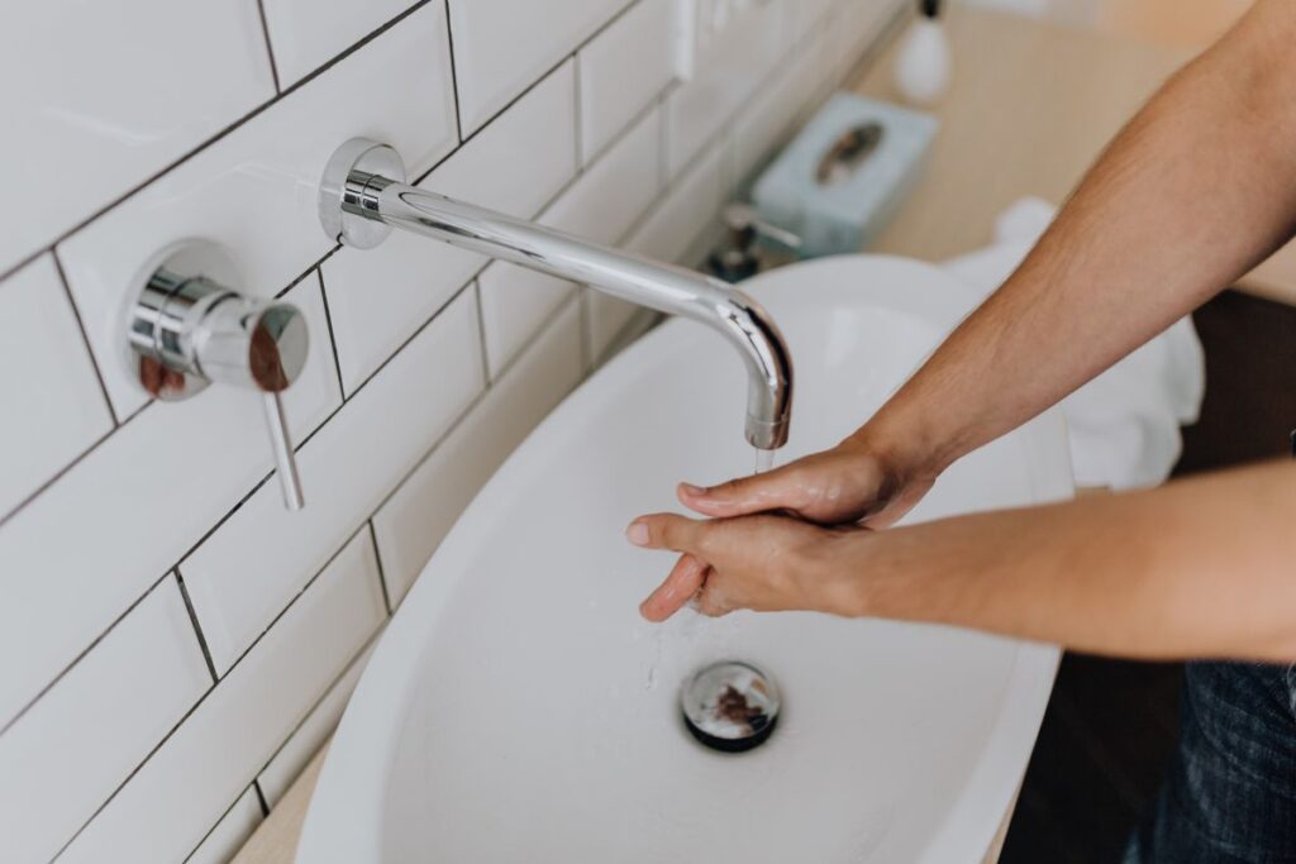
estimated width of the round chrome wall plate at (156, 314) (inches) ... 2.8
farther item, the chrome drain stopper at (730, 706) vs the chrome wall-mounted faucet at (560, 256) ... chrome drain stopper
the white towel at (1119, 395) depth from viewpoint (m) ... 1.333
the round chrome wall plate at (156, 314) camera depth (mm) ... 807
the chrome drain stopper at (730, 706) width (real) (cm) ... 5.7
